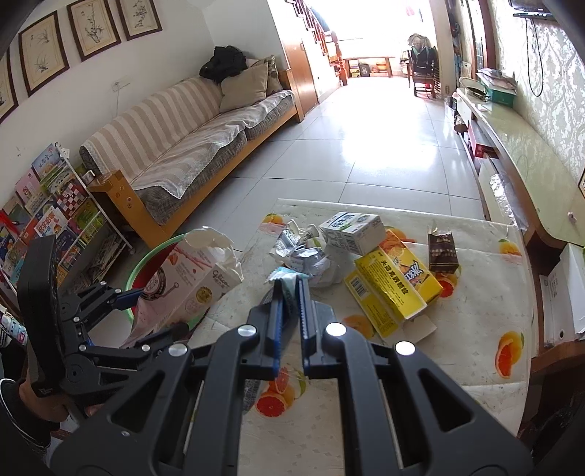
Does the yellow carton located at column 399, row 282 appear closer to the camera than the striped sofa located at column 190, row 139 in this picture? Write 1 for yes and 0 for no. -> 1
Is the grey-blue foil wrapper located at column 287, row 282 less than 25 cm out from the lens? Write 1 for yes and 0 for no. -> 1
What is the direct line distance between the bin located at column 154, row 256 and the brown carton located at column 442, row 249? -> Around 58.6 cm.
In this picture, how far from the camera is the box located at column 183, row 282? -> Roughly 18.7 cm.
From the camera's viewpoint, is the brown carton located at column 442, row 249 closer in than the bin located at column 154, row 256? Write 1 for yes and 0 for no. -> 1
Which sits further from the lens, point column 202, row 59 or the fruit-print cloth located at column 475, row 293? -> Point column 202, row 59 is deeper.
